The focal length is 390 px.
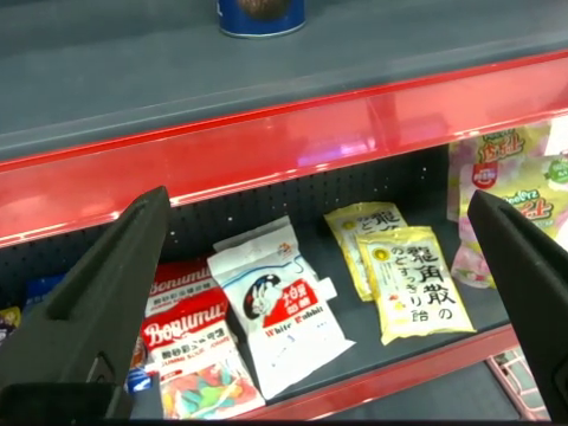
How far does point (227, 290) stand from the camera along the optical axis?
1.866ft

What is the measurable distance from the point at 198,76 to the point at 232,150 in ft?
0.21

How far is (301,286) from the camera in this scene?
1.861ft

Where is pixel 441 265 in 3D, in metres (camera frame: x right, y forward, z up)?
(0.249, 0.606, -0.083)

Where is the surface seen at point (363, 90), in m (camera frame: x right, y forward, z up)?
(0.044, 0.216, 0.068)

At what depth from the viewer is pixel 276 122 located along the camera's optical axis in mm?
210

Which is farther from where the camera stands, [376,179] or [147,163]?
[376,179]

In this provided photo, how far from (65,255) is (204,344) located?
11.06 inches

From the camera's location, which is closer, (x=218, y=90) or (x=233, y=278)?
(x=218, y=90)

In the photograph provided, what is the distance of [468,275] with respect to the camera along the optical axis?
59.5 centimetres

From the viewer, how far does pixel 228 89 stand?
223 millimetres

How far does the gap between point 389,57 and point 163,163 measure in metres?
0.15

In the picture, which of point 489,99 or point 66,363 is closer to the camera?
point 66,363

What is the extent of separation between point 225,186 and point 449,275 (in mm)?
490

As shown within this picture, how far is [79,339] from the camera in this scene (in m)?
0.07

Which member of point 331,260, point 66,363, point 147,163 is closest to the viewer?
point 66,363

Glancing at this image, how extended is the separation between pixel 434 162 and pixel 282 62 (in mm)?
544

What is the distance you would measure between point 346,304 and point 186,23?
1.439ft

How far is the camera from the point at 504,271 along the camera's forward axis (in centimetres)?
11.0

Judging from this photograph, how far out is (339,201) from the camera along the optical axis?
27.93 inches

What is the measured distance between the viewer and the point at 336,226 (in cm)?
68.7

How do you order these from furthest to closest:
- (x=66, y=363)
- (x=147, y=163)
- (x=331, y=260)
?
(x=331, y=260) > (x=147, y=163) > (x=66, y=363)

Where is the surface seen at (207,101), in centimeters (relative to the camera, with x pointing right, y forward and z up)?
(-4.1, 21.0, 6.0)
